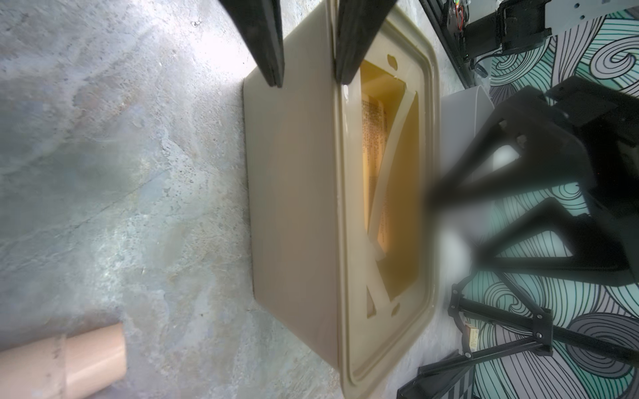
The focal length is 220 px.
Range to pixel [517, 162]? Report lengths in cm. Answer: 13.6 centimeters
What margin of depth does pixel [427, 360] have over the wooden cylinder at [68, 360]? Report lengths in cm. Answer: 27.7 centimeters
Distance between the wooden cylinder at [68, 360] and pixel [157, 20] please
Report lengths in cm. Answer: 16.6 centimeters
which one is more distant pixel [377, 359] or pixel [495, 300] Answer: pixel [495, 300]
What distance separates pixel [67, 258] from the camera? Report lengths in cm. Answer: 10.6 centimeters
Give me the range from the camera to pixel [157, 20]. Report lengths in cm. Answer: 13.0 centimeters
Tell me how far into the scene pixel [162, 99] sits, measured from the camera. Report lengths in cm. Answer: 13.2 centimeters
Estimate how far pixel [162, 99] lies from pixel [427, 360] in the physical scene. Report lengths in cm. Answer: 47.5 centimeters
